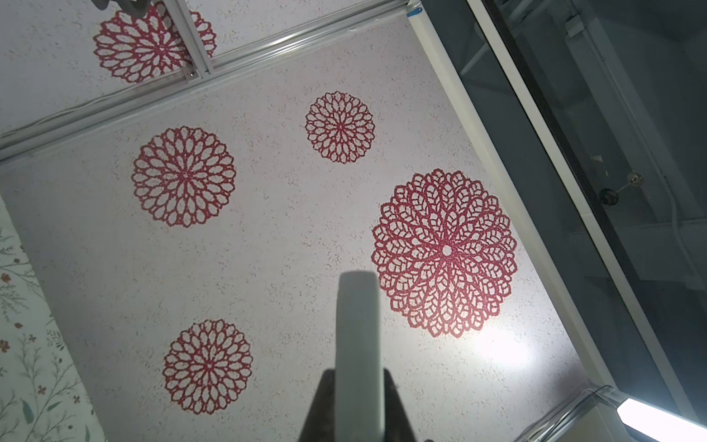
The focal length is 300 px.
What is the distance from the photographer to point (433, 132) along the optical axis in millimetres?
780

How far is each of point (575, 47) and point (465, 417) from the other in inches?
88.10

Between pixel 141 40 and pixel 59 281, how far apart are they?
0.461m

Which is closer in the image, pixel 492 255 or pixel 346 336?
pixel 346 336

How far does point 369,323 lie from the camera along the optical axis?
0.244ft

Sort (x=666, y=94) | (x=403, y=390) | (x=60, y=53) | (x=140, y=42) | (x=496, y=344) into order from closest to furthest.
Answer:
(x=60, y=53)
(x=140, y=42)
(x=403, y=390)
(x=496, y=344)
(x=666, y=94)

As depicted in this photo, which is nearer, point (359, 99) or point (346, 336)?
point (346, 336)

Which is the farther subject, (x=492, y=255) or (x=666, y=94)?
(x=666, y=94)

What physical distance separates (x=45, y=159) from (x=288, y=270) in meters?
0.531

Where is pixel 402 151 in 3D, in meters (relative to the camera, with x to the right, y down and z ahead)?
(0.120, -0.164, 0.757)

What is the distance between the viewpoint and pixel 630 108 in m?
1.797

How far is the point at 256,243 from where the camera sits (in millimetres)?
672

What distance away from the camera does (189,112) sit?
676 mm

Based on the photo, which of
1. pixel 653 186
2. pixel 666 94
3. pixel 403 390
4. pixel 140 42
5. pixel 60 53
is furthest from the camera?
pixel 653 186

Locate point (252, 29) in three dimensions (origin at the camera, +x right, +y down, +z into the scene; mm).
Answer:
(-218, -389, 650)

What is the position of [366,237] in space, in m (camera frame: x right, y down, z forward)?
(0.028, 0.034, 0.716)

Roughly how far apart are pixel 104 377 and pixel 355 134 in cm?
69.4

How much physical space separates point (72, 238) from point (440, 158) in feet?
2.684

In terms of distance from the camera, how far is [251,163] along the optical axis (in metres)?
0.688

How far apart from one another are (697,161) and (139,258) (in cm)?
270.9

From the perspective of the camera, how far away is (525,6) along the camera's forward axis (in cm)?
178.3

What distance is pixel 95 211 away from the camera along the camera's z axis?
2.045 feet

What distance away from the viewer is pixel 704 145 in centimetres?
176.7
